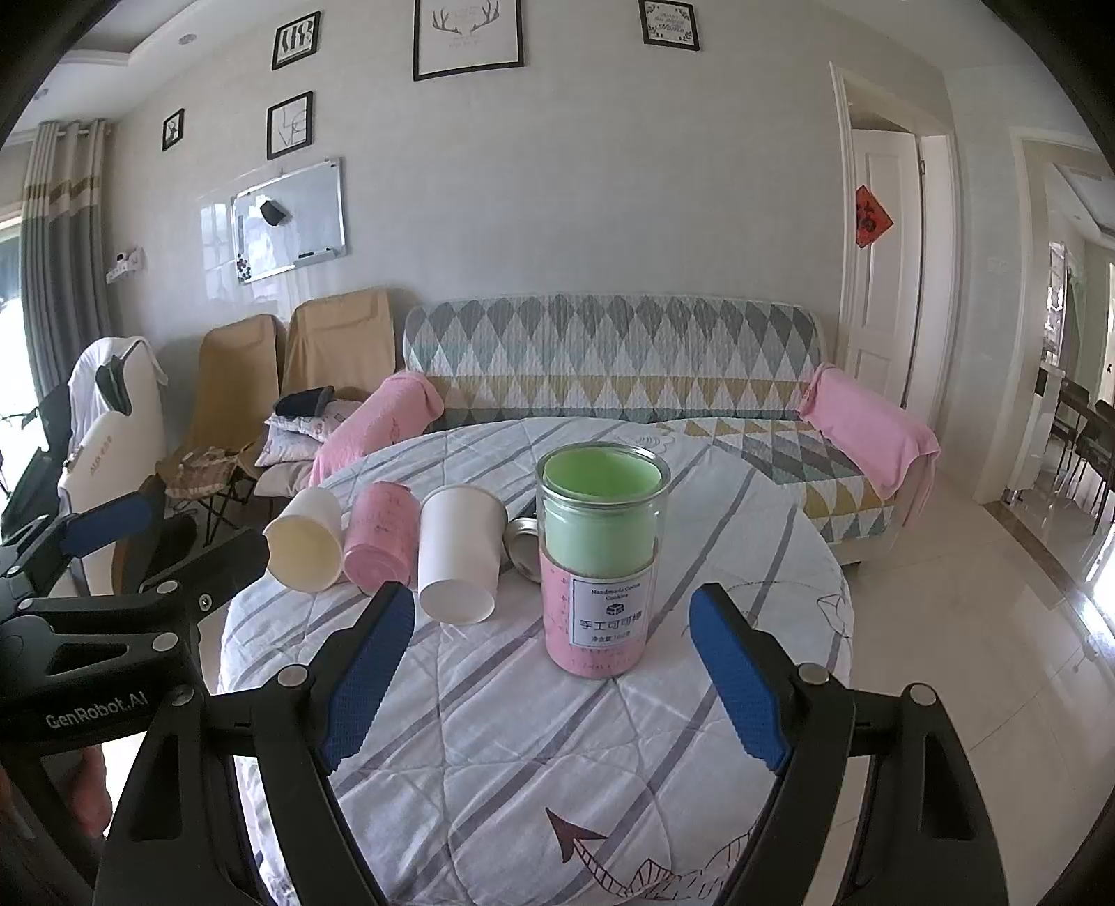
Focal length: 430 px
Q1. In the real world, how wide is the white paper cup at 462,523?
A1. Around 2.3 inches, I'd say.

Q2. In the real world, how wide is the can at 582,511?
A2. Around 2.4 inches, I'd say.

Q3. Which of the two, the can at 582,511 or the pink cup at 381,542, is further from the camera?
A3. The pink cup, it's more distant.

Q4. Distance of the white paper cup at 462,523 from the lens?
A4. Depth: 11.7 inches.

